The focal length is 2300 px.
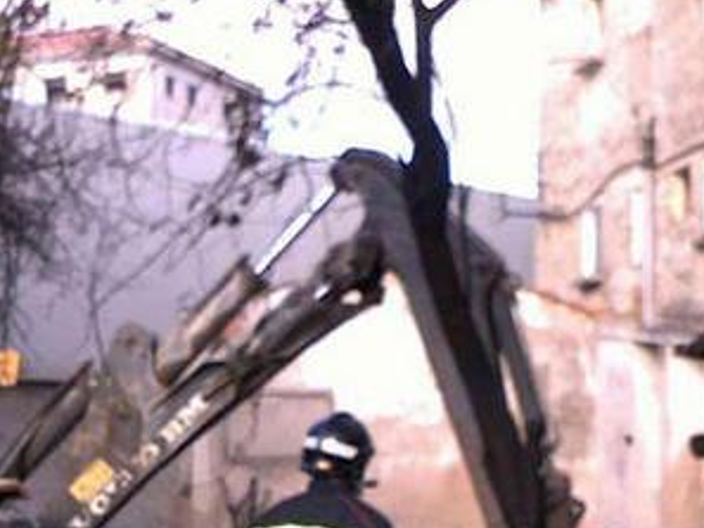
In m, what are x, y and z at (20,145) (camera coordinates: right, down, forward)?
(-1.59, -0.57, 10.95)

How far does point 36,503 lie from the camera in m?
12.5

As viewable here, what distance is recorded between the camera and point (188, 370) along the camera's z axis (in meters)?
12.1

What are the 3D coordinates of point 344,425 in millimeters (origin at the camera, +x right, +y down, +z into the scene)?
(-24, 536, 7661)

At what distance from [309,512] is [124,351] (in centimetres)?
488

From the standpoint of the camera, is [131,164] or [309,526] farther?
[131,164]

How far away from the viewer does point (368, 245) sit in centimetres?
1204

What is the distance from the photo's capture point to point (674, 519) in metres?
23.2

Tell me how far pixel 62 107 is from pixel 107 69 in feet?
7.23

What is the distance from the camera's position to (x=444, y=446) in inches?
1040

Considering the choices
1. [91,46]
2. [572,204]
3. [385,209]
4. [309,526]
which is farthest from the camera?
[572,204]

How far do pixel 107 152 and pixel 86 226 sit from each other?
45.7 inches

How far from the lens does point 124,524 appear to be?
72.8ft

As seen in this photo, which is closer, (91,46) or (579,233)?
(91,46)

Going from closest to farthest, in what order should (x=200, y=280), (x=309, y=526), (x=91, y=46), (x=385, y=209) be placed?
(x=309, y=526), (x=91, y=46), (x=385, y=209), (x=200, y=280)

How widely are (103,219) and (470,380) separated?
6.91 ft

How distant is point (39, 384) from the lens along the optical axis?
75.4ft

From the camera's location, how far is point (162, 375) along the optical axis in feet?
39.8

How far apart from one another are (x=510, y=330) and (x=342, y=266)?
3.41 feet

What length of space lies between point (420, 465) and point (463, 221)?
1455 centimetres

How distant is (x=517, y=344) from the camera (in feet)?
41.1

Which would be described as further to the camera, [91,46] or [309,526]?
[91,46]

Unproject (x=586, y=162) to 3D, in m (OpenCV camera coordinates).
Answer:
(2.64, -1.15, 26.24)
